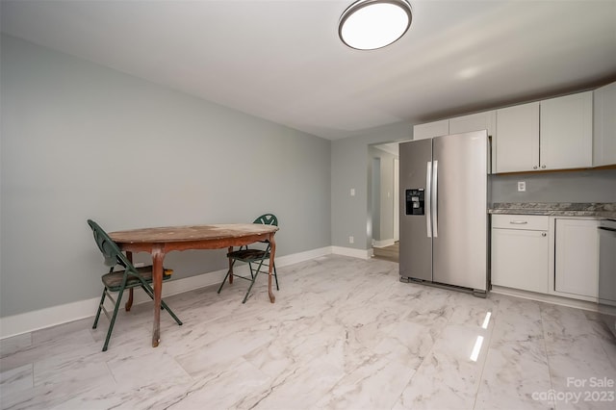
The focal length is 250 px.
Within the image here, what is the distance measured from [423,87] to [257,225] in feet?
7.70

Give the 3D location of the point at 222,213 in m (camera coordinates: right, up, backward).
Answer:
(-1.11, -0.11, -3.21)

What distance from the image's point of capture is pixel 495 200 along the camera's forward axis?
3.17 m

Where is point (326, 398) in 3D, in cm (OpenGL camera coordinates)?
(10, -102, -129)

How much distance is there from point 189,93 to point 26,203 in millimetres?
1797

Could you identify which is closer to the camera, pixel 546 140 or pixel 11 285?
pixel 11 285

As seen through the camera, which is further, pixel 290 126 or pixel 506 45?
pixel 290 126

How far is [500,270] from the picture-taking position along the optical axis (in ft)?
8.94

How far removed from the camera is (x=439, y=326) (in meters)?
2.05

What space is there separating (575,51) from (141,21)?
3376mm

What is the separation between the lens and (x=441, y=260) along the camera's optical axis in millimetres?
2885

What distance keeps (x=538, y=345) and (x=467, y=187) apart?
1.55m

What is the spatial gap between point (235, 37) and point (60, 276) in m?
2.45

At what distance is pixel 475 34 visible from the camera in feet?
5.97

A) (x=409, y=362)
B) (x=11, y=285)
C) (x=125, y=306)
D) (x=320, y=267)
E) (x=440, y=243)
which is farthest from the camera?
(x=320, y=267)

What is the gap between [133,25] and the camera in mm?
1766

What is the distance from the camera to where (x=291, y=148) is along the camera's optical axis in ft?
13.6

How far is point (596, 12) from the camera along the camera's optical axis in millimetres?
1621

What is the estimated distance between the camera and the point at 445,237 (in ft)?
9.38

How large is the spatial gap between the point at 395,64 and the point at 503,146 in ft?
5.57

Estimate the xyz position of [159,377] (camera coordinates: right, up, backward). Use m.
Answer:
(-0.88, -1.02, -1.45)

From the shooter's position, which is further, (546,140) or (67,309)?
(546,140)

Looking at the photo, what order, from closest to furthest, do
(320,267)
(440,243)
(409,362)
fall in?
1. (409,362)
2. (440,243)
3. (320,267)
